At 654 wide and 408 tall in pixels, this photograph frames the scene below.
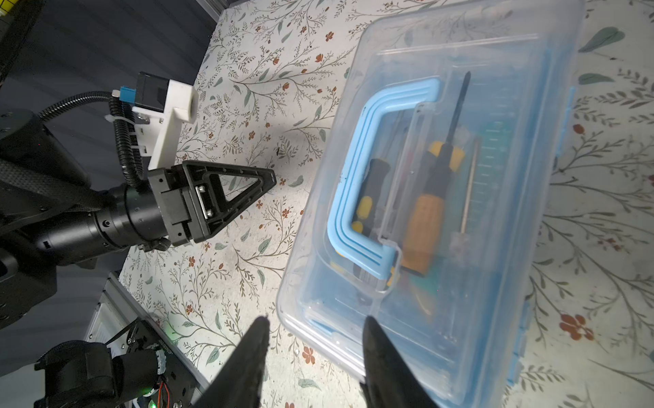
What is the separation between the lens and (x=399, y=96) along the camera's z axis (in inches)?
6.53

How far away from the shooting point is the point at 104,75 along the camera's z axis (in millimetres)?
499

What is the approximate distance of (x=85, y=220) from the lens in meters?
0.201

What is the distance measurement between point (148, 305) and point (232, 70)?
0.506 meters

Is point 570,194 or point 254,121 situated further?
point 254,121

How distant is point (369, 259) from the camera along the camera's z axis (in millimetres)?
151

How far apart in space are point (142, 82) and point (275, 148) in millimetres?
212

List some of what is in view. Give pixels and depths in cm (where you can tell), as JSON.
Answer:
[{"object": "handle", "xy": [354, 166], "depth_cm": 17.2}, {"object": "lid", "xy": [459, 335]}]

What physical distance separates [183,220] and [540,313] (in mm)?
311

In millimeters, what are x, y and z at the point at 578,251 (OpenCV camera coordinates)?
(220, 41, 191)

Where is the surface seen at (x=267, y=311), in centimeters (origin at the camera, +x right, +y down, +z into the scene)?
(-6.7, 14.9, 32.3)

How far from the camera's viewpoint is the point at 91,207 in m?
0.199

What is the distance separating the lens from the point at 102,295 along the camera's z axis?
0.569 metres

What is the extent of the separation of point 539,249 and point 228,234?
402 millimetres

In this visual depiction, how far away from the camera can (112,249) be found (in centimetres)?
21.4

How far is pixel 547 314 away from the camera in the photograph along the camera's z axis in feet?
0.625

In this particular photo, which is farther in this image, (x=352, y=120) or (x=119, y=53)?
(x=119, y=53)

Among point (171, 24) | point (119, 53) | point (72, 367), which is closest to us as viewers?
point (72, 367)
